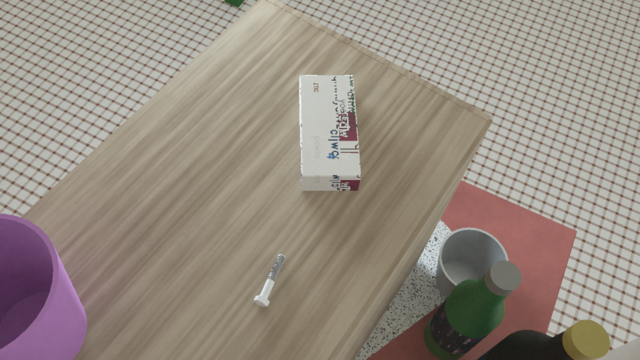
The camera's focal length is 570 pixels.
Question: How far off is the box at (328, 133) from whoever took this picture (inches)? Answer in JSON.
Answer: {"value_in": 17.8}

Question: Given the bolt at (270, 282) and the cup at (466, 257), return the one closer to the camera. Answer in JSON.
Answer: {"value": "bolt"}

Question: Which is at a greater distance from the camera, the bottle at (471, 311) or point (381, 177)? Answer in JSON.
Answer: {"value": "bottle at (471, 311)"}

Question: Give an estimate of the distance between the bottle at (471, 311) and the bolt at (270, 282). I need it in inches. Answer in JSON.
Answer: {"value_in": 10.8}

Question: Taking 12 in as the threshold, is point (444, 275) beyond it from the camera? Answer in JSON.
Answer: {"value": true}

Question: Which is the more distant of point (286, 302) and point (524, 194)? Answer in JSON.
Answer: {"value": "point (524, 194)"}

